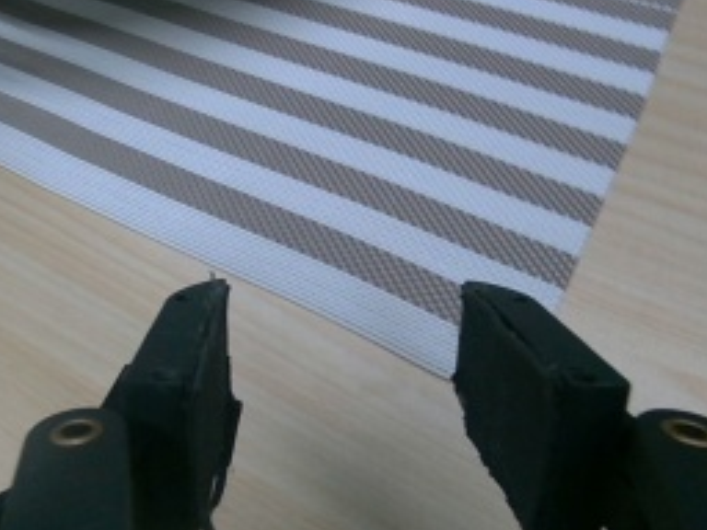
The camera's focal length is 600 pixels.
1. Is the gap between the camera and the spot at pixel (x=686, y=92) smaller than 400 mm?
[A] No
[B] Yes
[B]
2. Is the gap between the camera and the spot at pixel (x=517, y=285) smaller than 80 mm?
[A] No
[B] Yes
[A]
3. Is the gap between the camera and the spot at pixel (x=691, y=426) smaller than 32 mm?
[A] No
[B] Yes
[A]
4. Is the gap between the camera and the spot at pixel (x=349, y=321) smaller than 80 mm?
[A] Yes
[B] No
[B]
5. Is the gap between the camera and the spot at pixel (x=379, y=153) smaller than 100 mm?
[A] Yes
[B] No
[B]
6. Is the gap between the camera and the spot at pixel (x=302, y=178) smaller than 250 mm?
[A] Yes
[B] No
[A]
